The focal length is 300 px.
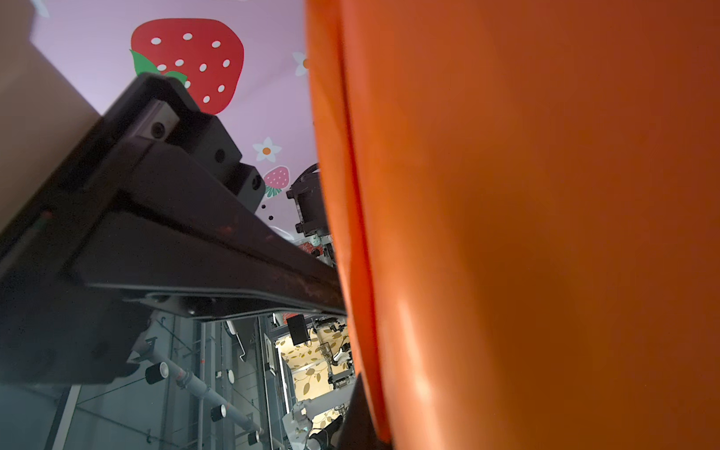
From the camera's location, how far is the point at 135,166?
9.5cm

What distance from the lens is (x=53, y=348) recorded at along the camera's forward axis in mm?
90

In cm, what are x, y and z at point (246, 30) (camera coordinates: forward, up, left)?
(56.1, 33.8, 20.9)

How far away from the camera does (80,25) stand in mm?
488

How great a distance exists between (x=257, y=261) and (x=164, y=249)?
2.6 cm

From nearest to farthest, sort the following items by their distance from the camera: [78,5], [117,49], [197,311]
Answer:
[197,311]
[78,5]
[117,49]

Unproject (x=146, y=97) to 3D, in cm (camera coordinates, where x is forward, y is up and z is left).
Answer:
(11.7, 4.5, 8.1)

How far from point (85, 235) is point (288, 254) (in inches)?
2.15

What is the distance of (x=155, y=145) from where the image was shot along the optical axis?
100 mm

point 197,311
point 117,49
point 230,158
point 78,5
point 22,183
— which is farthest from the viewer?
point 117,49

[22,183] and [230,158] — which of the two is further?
[230,158]

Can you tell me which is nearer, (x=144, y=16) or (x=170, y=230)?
(x=170, y=230)

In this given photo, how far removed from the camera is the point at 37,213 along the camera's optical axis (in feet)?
0.294

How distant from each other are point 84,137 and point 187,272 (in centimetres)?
5.9

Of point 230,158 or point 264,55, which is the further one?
point 264,55

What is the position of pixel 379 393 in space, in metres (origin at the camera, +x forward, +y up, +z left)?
(0.066, -0.035, -0.005)

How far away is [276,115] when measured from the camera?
68.2 cm

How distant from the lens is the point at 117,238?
88 millimetres

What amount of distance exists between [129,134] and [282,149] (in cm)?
65.8

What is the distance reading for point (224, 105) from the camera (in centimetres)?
63.4

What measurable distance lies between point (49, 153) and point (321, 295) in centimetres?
9.2

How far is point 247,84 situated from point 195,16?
0.427ft

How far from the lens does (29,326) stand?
8.3 cm
